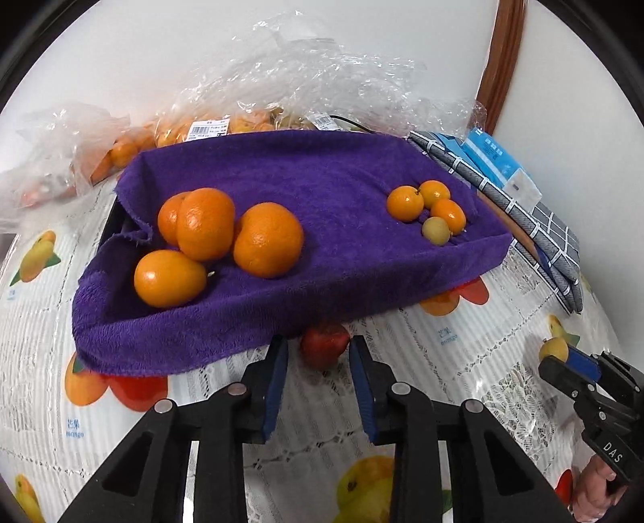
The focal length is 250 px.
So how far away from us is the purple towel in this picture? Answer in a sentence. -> The camera is separated from the purple towel by 12.6 cm.
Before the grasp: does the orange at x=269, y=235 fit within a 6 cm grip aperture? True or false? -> True
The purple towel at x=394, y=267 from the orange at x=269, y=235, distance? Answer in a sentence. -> In the real scene, the purple towel at x=394, y=267 and the orange at x=269, y=235 are separated by 6.8 cm, point to point.
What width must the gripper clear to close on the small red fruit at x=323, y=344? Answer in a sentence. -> The width across the small red fruit at x=323, y=344 works out to 2.0 cm.
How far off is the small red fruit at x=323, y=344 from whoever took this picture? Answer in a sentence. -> The small red fruit at x=323, y=344 appears at a camera distance of 11.3 cm.
